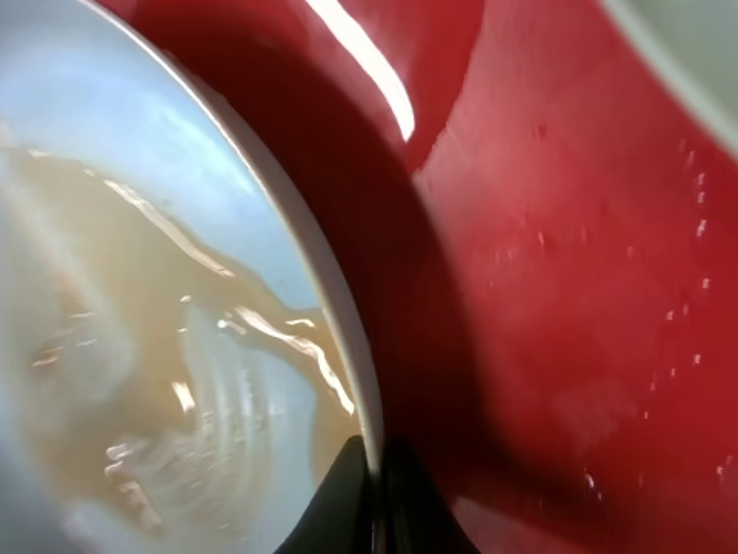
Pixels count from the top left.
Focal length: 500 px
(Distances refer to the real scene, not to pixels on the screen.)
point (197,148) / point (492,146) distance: 5.8cm
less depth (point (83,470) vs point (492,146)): point (492,146)
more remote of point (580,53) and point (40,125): point (40,125)
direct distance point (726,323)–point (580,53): 4.1cm
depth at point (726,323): 6.5cm
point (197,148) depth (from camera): 10.0cm
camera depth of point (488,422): 8.8cm
